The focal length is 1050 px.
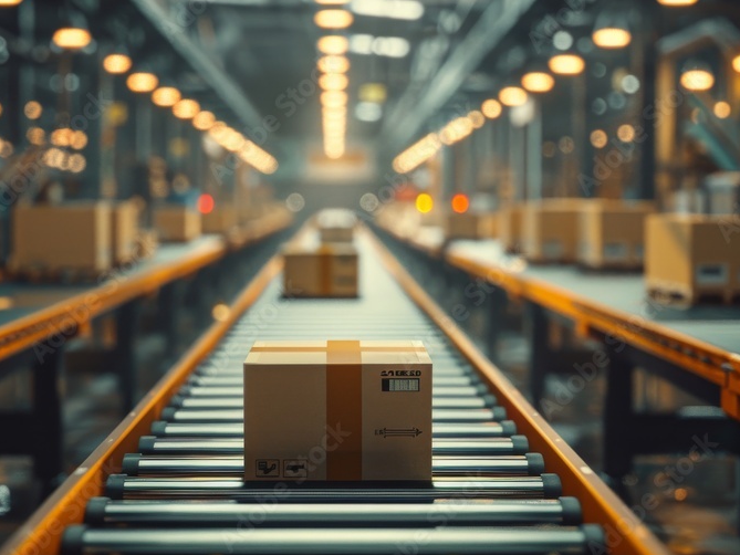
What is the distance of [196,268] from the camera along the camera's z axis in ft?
46.5

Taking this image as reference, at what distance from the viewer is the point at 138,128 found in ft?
66.8

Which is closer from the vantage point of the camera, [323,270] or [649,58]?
[323,270]

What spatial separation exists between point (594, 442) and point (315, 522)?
6170 millimetres

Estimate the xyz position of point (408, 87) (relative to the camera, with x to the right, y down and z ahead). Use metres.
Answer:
(1.24, -6.09, 33.74)

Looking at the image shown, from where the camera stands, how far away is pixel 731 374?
4.75 metres

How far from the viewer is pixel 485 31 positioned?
15868mm

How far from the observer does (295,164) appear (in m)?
52.5

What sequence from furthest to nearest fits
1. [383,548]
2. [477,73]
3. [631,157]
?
[631,157] > [477,73] > [383,548]

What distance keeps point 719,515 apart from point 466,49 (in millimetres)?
12472

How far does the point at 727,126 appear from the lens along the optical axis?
1172 centimetres

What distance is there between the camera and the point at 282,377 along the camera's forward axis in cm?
309

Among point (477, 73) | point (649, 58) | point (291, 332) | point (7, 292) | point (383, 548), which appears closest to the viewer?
point (383, 548)

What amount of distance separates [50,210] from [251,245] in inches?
560

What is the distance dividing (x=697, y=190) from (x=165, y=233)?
9649 mm

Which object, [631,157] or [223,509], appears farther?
[631,157]

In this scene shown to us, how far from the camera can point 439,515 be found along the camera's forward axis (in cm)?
292

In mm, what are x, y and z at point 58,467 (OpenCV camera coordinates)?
(-2003, 1219, 6675)

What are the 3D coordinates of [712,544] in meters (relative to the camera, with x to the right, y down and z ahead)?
(1.97, 1.53, 6.07)

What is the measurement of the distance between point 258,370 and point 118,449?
0.59m

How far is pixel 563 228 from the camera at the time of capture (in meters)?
11.9

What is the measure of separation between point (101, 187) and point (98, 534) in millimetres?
12050

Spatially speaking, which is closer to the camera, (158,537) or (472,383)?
(158,537)
